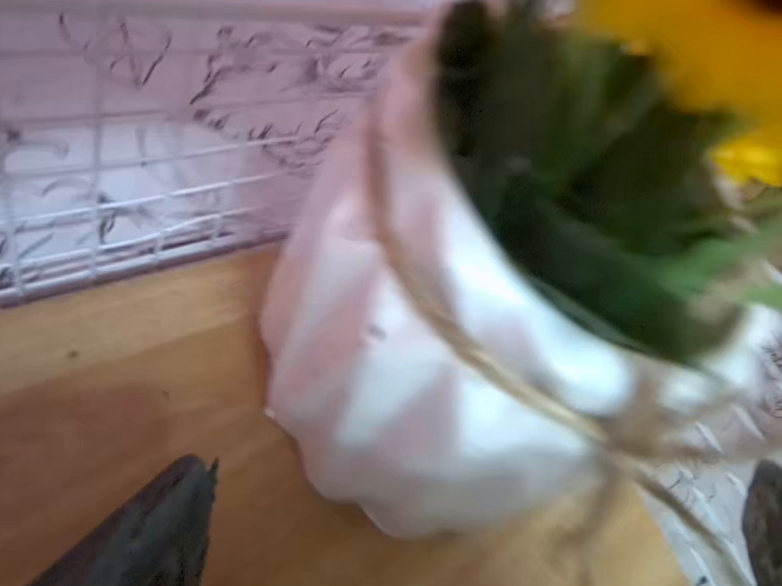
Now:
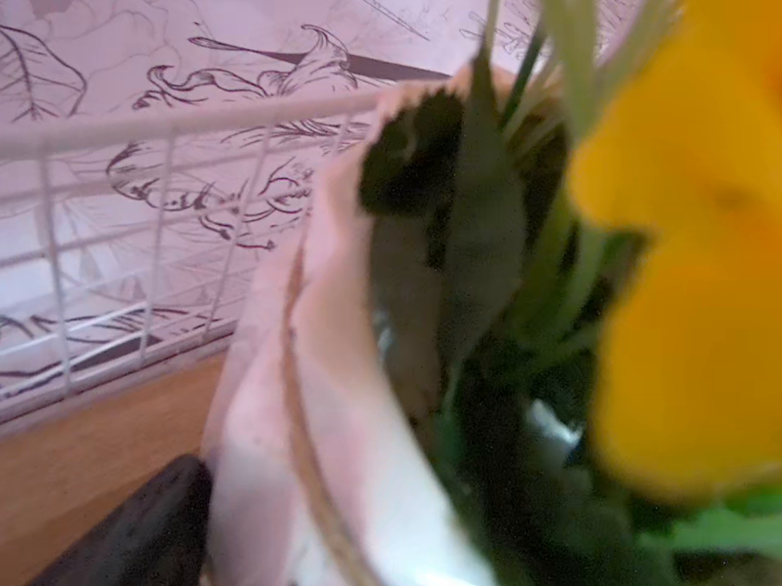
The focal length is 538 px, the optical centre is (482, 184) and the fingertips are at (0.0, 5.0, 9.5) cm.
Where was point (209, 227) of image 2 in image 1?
[270, 156]
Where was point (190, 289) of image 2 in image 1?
[254, 203]
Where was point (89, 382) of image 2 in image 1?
[171, 261]
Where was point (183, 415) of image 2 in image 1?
[246, 286]
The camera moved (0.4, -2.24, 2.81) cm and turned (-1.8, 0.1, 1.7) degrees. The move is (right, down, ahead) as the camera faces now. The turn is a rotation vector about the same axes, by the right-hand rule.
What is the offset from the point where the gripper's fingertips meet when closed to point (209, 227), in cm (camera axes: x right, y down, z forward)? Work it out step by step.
Match in image 1: (270, 156)
Lens distortion: small
With the camera's turn undone = (270, 156) rotated by (1.8, -0.1, -1.7) degrees = (268, 145)
Shift in y = 145 - 227 = -82 px
Pixels from centre = 145 - 184 = -39 px
Depth = (focal length * move down - pixels from centre * move ahead) / shift = (538 * (-2.24) - (-39) * 2.81) / (-82) = (-1205.12 - (-109.59)) / (-82) = -1095.53 / (-82) = 13.4 cm
Right of the camera = (x - centre x) * depth / focal length = (209 - 482) * 13.4 / 538 = -6.8 cm
Down from the camera = (y - centre y) * depth / focal length = (227 - 184) * 13.4 / 538 = 1.1 cm
Offset = (right, down, depth) - fingertips = (-6.8, 1.1, 13.4) - (0.0, 5.0, 9.5) = (-6.8, -3.9, 3.9) cm
Between the fingers? no
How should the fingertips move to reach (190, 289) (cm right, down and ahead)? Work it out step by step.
Match in image 1: (254, 203)
Lens distortion: small
With the camera's turn undone = (254, 203) rotated by (1.8, -0.1, -1.7) degrees = (253, 193)
Shift in y = 193 - 289 = -96 px
Pixels from centre = 193 - 184 = 9 px
Depth = (focal length * move down - pixels from centre * move ahead) / shift = (538 * (-2.24) - 9 * 2.81) / (-96) = (-1205.12 - 25.29) / (-96) = -1230.41 / (-96) = 12.8 cm
Right of the camera ≈ -6.9 cm
Down from the camera ≈ 2.3 cm
Offset = (right, down, depth) - fingertips = (-6.9, 2.3, 12.8) - (0.0, 5.0, 9.5) = (-6.9, -2.7, 3.3) cm
Between the fingers? no
